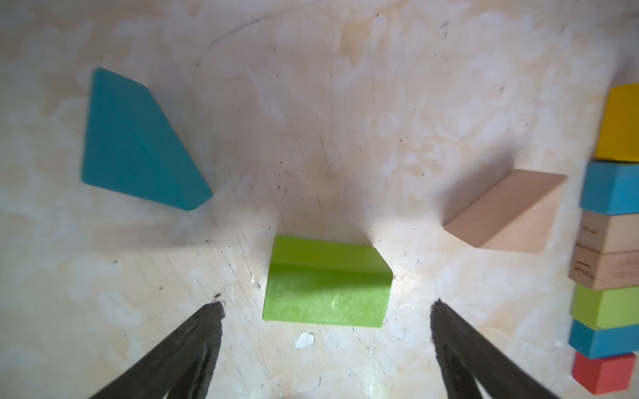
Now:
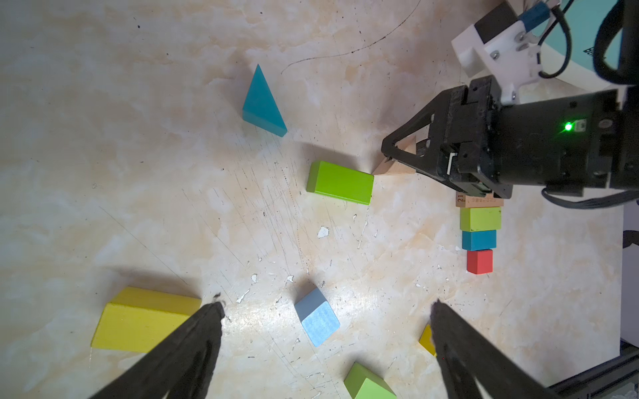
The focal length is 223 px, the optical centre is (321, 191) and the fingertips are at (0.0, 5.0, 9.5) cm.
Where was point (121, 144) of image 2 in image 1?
out of view
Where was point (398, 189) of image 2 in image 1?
[450, 259]
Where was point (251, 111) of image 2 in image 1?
[99, 183]
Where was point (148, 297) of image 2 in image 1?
out of view
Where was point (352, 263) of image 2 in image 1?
[358, 379]
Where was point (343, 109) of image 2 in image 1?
[337, 121]
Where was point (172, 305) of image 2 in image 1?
out of view
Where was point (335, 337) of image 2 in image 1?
out of view
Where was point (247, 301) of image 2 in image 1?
out of view
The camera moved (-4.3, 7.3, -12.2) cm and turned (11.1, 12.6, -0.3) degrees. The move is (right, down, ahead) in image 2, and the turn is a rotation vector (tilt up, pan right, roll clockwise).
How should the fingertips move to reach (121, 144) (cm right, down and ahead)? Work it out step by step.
Match in image 1: out of view, so can't triangulate
Estimated depth ≈ 17.9 cm
Right of the camera ≈ -16.0 cm
Down from the camera ≈ -3.5 cm
From the fingertips = (right, down, depth) - fingertips = (-16.0, -3.5, 17.9) - (0.0, 5.0, 9.5) = (-16.0, -8.5, 8.4) cm
If I closed now, would that point be between the fingertips? no
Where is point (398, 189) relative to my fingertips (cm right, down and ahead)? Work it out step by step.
Match in image 1: (450, 259)
Lens distortion: small
With the camera's turn undone = (450, 259) rotated by (-11.1, -12.6, 0.3) degrees = (398, 301)
Shift in y = 301 - 189 = 112 px
Pixels from centre = 301 - 191 = 110 px
Depth = (focal length × move down - pixels from centre × move ahead) / shift = (223 × 7.3 - 110 × (-12.2)) / 112 = (1627.9 - (-1342)) / 112 = 2969.9 / 112 = 26.5 cm
Right of the camera = (x - centre x) × depth / focal length = (398 - 321) × 26.5 / 223 = 9.2 cm
Down from the camera = (y - centre y) × depth / focal length = (189 - 191) × 26.5 / 223 = -0.2 cm
From the fingertips = (right, down, depth) - fingertips = (9.2, -0.2, 26.5) - (0.0, 5.0, 9.5) = (9.2, -5.2, 17.0) cm
If I closed now, would that point be between the fingertips? no
